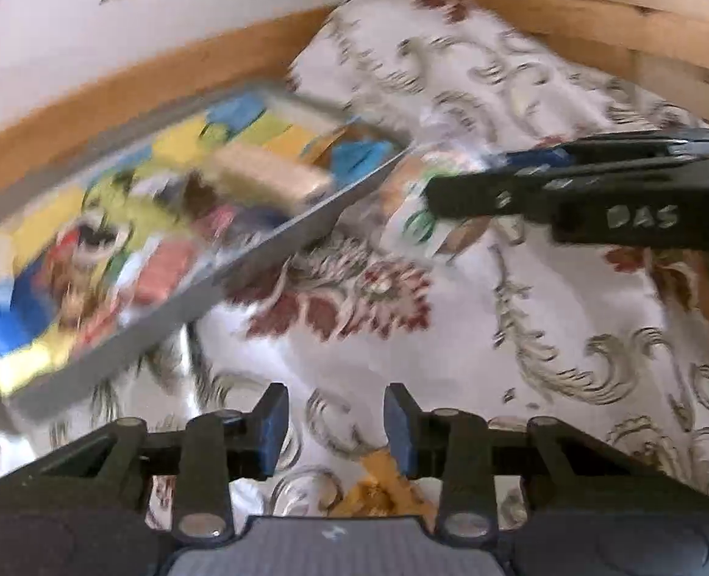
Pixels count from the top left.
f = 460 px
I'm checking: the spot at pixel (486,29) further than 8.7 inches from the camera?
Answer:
Yes
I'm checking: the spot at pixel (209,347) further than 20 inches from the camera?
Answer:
No
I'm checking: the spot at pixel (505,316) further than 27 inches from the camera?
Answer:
No
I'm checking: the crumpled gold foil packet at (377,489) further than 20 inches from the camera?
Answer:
No
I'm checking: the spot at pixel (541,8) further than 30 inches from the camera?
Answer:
No
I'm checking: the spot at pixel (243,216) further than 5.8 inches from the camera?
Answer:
Yes
